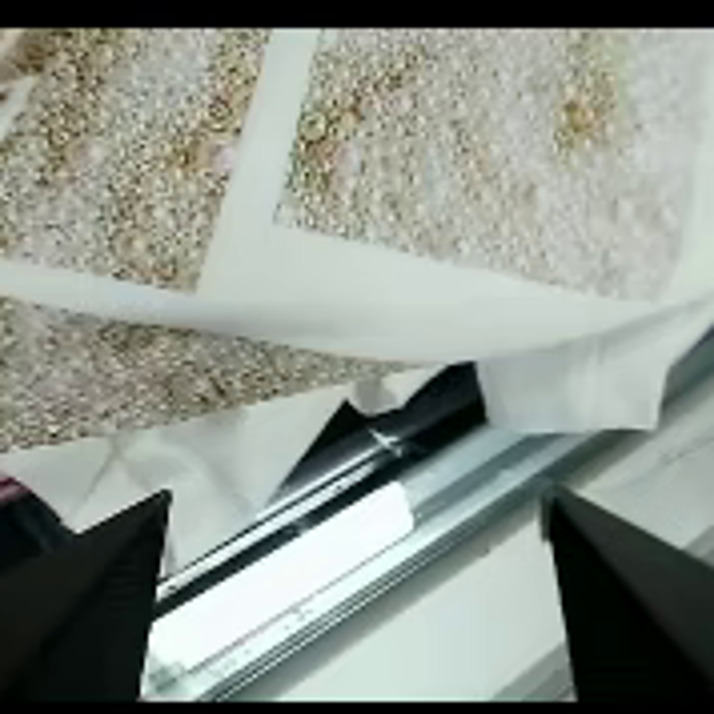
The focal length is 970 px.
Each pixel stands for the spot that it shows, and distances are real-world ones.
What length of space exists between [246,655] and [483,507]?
0.11m

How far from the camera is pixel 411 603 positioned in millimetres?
353

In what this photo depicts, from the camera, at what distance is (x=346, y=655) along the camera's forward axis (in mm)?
342

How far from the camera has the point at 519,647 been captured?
38.3 centimetres

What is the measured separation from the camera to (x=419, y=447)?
1.141ft

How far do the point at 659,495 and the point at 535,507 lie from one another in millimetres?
71

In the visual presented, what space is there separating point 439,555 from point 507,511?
0.03 m

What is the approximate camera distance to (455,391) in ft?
1.16

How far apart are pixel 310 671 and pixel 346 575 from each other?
1.41 inches

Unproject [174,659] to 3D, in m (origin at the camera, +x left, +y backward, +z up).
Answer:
(0.058, -0.305, -0.097)

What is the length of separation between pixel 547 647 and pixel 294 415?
0.16m

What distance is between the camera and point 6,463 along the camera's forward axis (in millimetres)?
267

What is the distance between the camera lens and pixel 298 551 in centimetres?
32.7

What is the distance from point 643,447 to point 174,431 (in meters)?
0.21

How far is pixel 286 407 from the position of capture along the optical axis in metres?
0.31

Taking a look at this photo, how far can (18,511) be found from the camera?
10.69 inches

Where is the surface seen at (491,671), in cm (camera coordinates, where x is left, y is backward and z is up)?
(-5.3, -37.7, -12.4)

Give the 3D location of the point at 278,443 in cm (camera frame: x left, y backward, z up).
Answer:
(2.5, -31.2, -2.8)
